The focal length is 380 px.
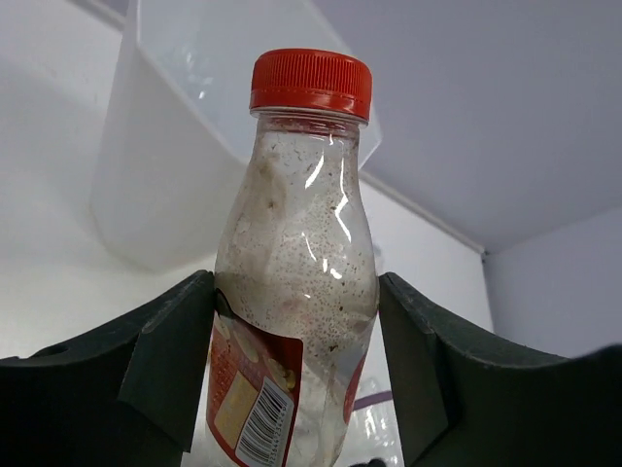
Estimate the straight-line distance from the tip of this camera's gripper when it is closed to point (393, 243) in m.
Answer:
0.651

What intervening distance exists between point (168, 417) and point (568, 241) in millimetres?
1033

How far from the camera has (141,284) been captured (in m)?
0.440

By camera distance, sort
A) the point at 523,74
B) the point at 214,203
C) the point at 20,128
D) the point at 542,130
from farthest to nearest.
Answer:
1. the point at 542,130
2. the point at 523,74
3. the point at 20,128
4. the point at 214,203

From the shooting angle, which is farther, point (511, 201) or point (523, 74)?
point (511, 201)

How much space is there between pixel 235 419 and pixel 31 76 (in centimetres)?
51.6

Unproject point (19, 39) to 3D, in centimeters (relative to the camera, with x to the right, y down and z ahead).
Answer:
(-36.0, -24.4, 46.2)

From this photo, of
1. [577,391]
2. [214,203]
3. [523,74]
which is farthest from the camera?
[523,74]

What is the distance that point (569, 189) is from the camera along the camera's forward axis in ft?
2.668

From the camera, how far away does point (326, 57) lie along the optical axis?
11.3cm

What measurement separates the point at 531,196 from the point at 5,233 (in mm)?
927

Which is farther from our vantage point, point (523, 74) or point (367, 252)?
point (523, 74)

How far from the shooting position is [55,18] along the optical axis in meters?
0.503

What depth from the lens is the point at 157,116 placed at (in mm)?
231

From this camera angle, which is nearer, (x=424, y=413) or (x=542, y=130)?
(x=424, y=413)

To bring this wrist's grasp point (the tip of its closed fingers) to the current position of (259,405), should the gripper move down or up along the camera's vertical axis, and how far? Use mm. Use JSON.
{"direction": "down", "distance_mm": 39}

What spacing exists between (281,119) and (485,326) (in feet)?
2.939

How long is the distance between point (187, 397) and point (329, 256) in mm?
60

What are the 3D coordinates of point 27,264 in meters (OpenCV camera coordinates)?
(-0.289, 0.025, 0.379)

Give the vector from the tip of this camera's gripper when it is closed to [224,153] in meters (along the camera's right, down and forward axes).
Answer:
(-0.048, -0.067, 0.076)

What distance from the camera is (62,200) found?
16.59 inches

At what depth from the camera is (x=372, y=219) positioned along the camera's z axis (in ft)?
2.514

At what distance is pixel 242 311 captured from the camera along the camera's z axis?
12.2 centimetres

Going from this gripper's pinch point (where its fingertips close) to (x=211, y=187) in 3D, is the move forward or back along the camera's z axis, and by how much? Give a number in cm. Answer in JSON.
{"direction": "forward", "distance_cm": 11.1}

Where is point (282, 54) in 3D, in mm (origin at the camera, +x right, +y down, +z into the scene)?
(-10, -56, 115)

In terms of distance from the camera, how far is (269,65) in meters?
0.118

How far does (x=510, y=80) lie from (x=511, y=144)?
14.9 cm
